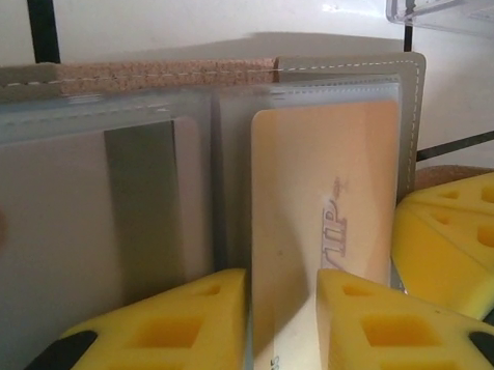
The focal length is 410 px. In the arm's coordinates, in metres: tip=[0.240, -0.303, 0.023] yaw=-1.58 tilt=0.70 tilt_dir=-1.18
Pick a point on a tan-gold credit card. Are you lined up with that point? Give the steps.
Tan-gold credit card: at (325, 168)
Where the gripper would land, going straight down: (282, 287)
Gap right in the image ≈ 0.013 m
Gap up in the image ≈ 0.026 m
Image right, in the arm's axes = (cos(yaw), sin(yaw)) = (cos(-1.58), sin(-1.58)) = (-0.009, -1.000)
Image up, in the arm's axes = (-sin(yaw), cos(yaw)) = (1.000, -0.009)
Move = gap right × image right + gap up × image up = 0.013 × (-0.009, -1.000) + 0.026 × (1.000, -0.009) = (0.026, -0.013) m
New position = tip + move = (0.240, -0.303) + (0.026, -0.013) = (0.266, -0.316) m
Distance to move = √(0.026² + (-0.013)²) = 0.029 m
Lined up (within 0.02 m)? 0.029 ≥ 0.02, so no
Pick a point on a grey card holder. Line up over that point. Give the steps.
Grey card holder: at (415, 109)
Where the gripper would land, going straight down: (282, 287)
Gap right in the image ≈ 0.065 m
Gap up in the image ≈ 0.035 m
Image right, in the arm's axes = (cos(yaw), sin(yaw)) = (cos(-1.58), sin(-1.58)) = (-0.009, -1.000)
Image up, in the arm's axes = (-sin(yaw), cos(yaw)) = (1.000, -0.009)
Move = gap right × image right + gap up × image up = 0.065 × (-0.009, -1.000) + 0.035 × (1.000, -0.009) = (0.034, -0.065) m
New position = tip + move = (0.240, -0.303) + (0.034, -0.065) = (0.274, -0.368) m
Distance to move = √(0.034² + (-0.065)²) = 0.073 m
Lined up before moving (within 0.02 m)? 0.073 ≥ 0.02, so no
